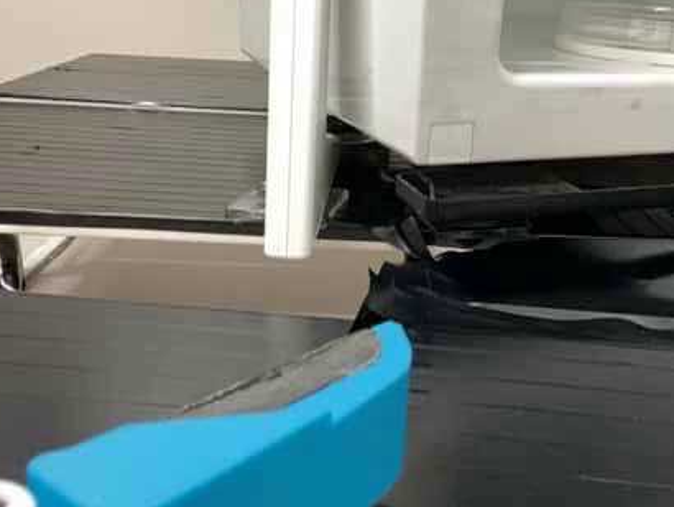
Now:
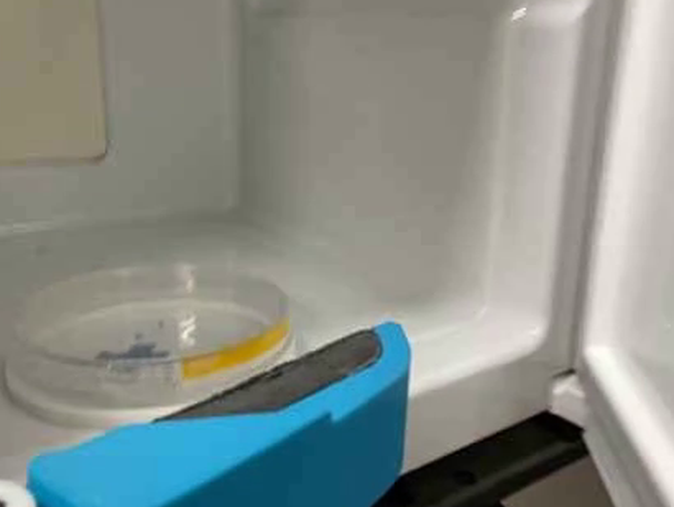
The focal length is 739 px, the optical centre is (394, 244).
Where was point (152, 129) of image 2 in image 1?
out of view
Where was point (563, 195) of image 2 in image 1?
out of view
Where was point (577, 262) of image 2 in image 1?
out of view
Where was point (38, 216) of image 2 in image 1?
hidden
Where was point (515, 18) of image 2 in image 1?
out of view
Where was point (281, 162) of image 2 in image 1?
out of view
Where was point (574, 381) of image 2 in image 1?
out of view
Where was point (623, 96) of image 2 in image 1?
out of view
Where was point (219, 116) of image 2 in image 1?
out of view
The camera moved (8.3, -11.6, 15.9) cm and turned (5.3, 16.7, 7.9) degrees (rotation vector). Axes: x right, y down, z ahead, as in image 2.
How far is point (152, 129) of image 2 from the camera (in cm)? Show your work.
Match in image 1: out of view, so can't triangulate
Depth: about 46.1 cm
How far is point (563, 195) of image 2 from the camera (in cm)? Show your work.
Match in image 1: out of view, so can't triangulate
Depth: about 28.7 cm
